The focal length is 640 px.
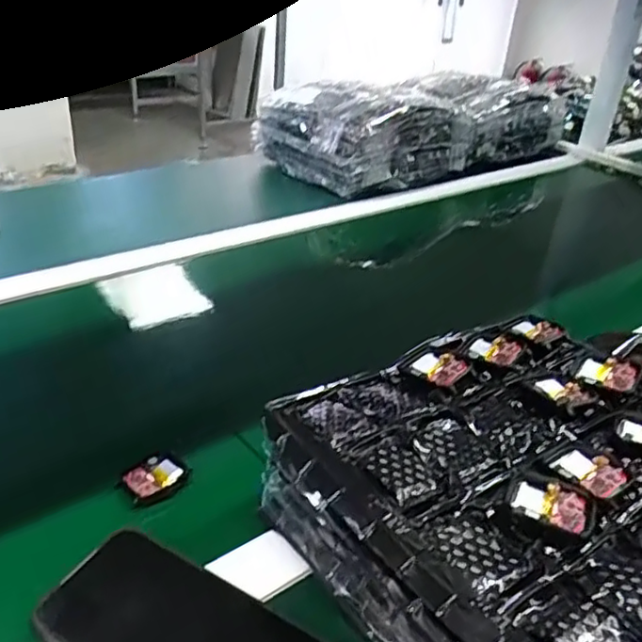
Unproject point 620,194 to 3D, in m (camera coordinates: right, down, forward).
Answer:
(0.628, -0.265, 1.339)

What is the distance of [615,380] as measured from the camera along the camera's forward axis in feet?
1.46

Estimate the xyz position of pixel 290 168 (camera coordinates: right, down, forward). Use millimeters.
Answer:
(-53, -264, 1105)

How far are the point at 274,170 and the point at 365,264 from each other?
240mm

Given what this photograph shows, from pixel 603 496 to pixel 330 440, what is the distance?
0.495 ft

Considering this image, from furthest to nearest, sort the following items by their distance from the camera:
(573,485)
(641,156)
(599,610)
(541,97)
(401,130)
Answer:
(641,156) → (541,97) → (401,130) → (573,485) → (599,610)

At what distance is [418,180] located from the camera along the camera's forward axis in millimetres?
1110

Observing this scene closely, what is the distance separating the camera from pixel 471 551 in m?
0.30

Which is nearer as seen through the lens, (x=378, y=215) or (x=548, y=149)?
(x=378, y=215)

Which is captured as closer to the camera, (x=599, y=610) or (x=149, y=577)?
(x=599, y=610)

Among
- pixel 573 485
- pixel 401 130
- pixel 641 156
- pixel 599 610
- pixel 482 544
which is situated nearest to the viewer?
pixel 599 610

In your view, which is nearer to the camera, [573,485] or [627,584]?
[627,584]

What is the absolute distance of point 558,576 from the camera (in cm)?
30.0

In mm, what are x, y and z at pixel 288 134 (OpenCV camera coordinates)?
(-54, -310, 1063)

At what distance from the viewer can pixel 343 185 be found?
1005 millimetres

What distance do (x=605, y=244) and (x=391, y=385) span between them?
4.000 feet

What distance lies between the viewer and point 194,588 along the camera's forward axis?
36.9 cm

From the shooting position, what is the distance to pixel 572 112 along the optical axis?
1.59 m

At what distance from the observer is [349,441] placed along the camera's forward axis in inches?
14.08

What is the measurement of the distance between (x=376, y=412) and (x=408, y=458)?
4.5 centimetres

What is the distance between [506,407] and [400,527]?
142mm

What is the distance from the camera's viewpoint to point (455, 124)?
1.10 metres

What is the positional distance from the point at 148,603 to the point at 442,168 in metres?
0.96
